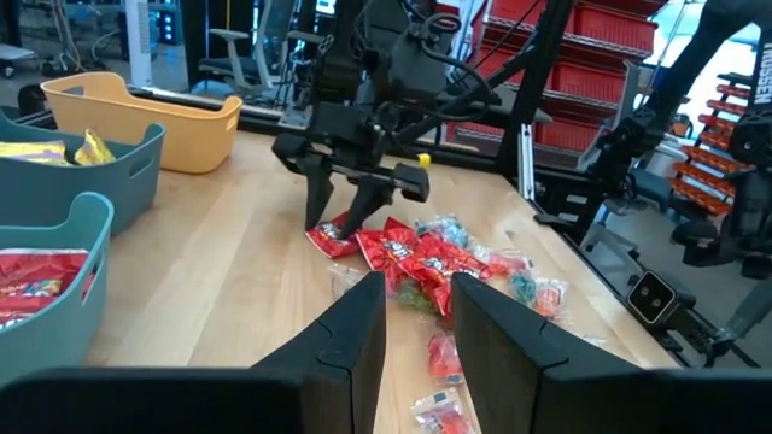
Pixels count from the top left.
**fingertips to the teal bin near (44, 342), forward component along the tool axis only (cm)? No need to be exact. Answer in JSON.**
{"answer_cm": 5}

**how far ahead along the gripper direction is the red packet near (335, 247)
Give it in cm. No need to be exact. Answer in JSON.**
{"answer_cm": 28}

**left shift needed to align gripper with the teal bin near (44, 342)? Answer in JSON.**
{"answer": true}

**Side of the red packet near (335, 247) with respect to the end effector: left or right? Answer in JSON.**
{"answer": "left"}

